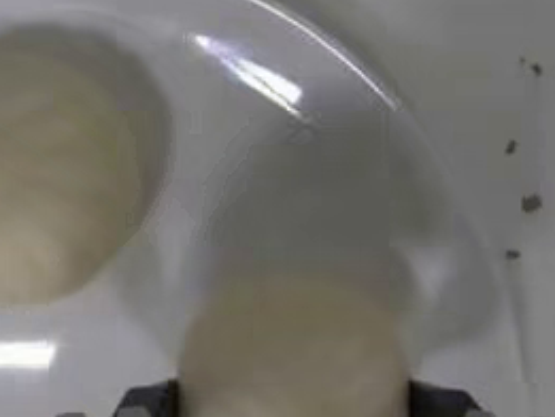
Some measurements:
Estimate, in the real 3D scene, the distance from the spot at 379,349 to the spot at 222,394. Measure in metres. The distance is about 0.054 m.
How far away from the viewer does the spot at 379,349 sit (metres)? Its depth is about 0.229 m.
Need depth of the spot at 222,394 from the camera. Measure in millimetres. 223 mm, roughly.
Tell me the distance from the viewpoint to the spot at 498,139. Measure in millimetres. Roughly 267 mm from the viewpoint.
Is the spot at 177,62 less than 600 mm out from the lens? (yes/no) yes
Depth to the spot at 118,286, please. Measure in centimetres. I'd estimate 24.6 cm.
